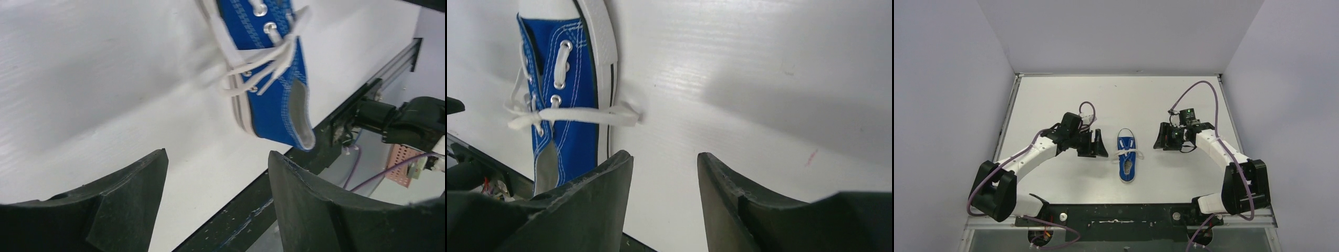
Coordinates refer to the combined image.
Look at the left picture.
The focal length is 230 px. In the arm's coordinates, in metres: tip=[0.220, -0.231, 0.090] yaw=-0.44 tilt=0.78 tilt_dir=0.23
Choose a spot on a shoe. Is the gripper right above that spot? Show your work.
Shoe: at (272, 100)
Spot straight below the gripper: (164, 115)
Error right in the picture ≈ 0.085 m
Error up in the picture ≈ 0.011 m
Picture right, in the arm's axes = (cos(yaw), sin(yaw)) = (cos(-0.44), sin(-0.44)) = (0.905, -0.426)
Picture up, in the arm's axes = (-sin(yaw), cos(yaw)) = (0.426, 0.905)
Move = error right * picture right + error up * picture up = 0.085 * (0.905, -0.426) + 0.011 * (0.426, 0.905) = (0.082, -0.026) m
Goal = tip + move = (0.220, -0.231) + (0.082, -0.026) = (0.302, -0.257) m
Length of the move = sqrt(0.082^2 + (-0.026)^2) = 0.086 m
Lined up (within 0.02 m)? 0.086 >= 0.02, so no
